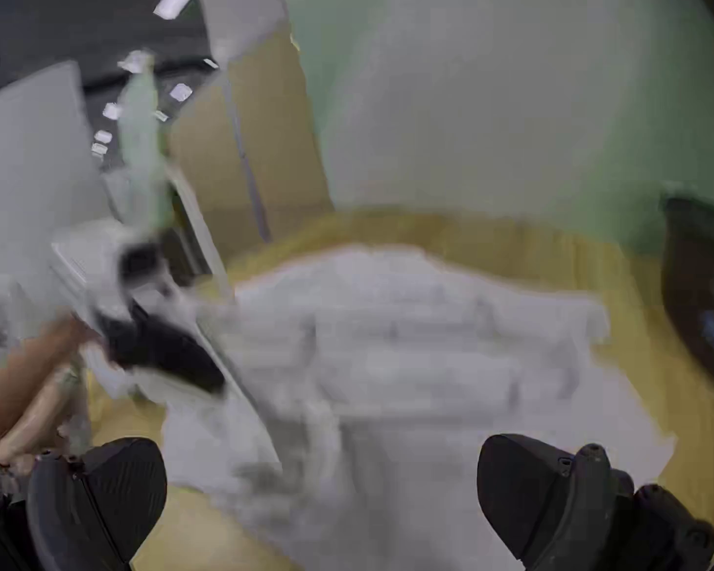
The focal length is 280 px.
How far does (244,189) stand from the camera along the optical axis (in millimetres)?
1100

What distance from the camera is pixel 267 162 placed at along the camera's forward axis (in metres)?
0.929

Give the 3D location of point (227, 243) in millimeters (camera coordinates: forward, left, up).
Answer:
(1493, 744, 253)

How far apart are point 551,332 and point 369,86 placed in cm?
64.8

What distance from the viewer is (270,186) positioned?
99.2cm

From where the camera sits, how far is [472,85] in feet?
1.496

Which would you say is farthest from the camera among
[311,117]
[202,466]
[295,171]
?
[295,171]

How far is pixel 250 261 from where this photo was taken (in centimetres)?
49.9

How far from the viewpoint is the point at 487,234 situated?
17.24 inches

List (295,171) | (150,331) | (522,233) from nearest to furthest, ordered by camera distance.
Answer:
(150,331) → (522,233) → (295,171)

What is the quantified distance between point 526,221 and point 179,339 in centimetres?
55.5

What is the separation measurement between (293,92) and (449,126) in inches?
18.70

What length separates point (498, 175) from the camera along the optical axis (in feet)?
1.766

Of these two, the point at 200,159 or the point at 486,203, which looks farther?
the point at 200,159

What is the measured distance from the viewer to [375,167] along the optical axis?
0.709 meters

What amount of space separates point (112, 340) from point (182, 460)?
0.419 feet

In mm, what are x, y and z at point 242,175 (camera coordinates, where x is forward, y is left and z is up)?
(1057, 473, 478)

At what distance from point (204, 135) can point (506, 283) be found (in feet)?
4.430

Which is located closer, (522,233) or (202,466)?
(202,466)

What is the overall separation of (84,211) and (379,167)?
147.3 cm

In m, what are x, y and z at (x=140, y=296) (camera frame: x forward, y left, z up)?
(0.163, 0.158, -0.006)

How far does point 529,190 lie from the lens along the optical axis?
51.3cm

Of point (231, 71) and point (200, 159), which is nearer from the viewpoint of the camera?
point (231, 71)
